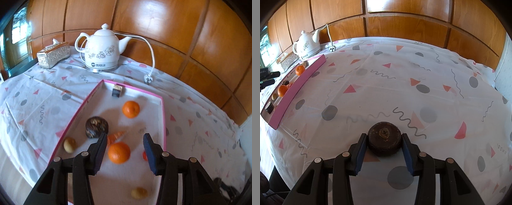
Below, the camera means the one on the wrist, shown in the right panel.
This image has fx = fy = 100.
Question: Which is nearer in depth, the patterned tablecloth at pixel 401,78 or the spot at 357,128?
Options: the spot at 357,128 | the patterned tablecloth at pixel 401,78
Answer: the spot at 357,128

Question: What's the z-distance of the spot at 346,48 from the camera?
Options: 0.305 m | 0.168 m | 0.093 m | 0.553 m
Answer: 0.305 m

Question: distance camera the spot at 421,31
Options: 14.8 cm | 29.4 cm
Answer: 29.4 cm

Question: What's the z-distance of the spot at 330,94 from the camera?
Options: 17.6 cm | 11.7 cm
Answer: 17.6 cm

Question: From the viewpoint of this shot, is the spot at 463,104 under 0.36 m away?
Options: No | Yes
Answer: Yes

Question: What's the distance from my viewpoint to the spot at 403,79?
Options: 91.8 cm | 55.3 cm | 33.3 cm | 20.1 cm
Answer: 20.1 cm

